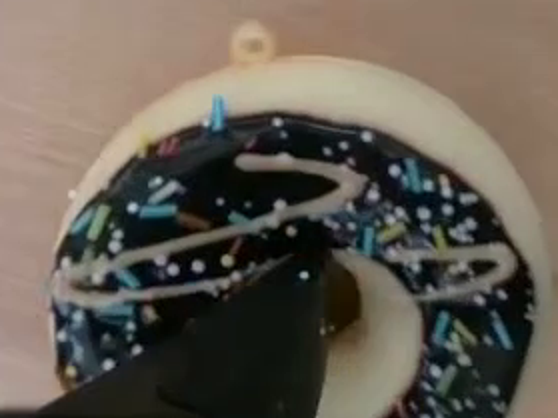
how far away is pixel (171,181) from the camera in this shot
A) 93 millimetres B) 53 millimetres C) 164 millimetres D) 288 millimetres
A
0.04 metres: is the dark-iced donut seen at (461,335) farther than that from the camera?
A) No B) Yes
B
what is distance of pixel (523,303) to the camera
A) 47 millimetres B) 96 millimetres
B
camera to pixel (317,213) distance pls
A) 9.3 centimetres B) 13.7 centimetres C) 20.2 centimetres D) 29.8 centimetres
A
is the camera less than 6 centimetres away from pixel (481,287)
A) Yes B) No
B
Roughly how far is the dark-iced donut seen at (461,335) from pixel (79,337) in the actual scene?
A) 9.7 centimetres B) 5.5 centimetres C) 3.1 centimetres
B
